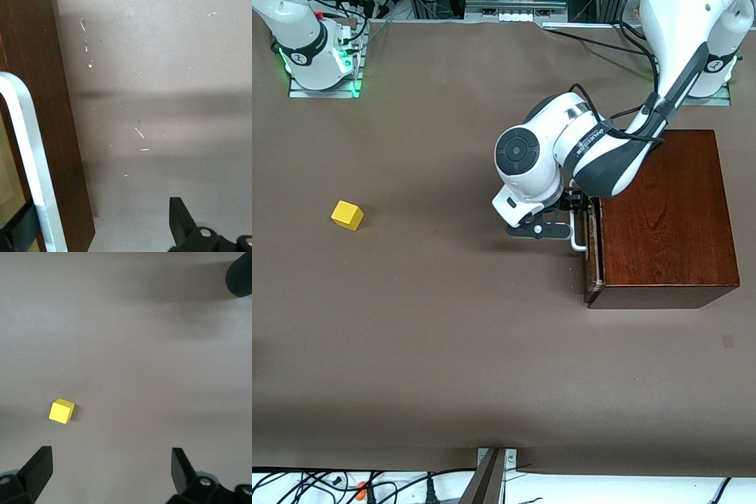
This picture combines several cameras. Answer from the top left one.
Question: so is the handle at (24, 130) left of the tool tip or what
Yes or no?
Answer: yes

